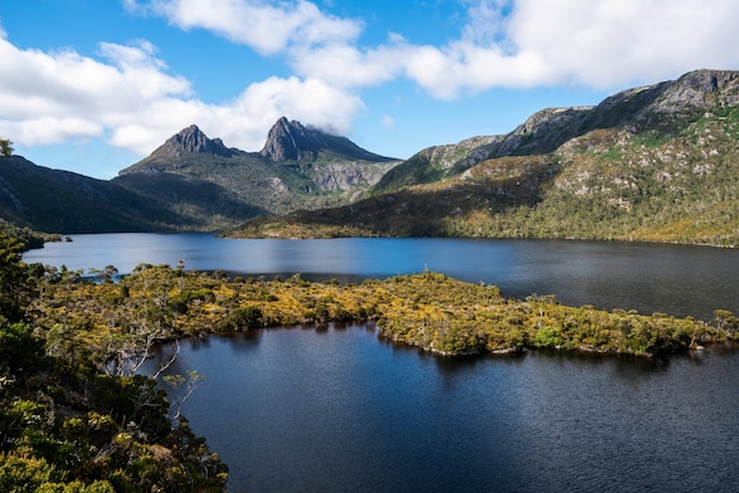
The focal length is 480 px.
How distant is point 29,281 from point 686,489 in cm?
9285

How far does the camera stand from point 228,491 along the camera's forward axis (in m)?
48.5

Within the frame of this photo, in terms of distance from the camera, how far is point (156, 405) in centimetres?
5477

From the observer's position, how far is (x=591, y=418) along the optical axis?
69.9 metres

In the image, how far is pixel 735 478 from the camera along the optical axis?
5351cm

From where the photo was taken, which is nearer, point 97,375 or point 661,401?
point 97,375

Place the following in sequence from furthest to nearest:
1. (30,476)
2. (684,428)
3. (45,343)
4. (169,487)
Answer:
(684,428) → (45,343) → (169,487) → (30,476)

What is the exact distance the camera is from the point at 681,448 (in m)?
60.4

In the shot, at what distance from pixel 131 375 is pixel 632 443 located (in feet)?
214

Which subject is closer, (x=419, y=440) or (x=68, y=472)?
(x=68, y=472)

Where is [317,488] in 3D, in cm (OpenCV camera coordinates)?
(-564, 2661, 5291)

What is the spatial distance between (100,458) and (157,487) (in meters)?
4.74

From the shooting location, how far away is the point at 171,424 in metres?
61.9

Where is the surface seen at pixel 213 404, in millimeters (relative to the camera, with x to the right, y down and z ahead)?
(-25008, 25330, 77528)

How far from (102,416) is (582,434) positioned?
2278 inches

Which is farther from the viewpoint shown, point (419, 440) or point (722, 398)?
point (722, 398)

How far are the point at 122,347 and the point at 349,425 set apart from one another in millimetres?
40473

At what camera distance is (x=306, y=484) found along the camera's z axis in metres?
53.6

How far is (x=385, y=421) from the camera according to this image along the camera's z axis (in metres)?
69.9

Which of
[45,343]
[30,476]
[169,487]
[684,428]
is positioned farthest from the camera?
[684,428]

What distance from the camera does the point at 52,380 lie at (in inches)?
1906

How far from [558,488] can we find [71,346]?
205 feet

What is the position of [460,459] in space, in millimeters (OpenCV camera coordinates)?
(11143, 26139, 58703)
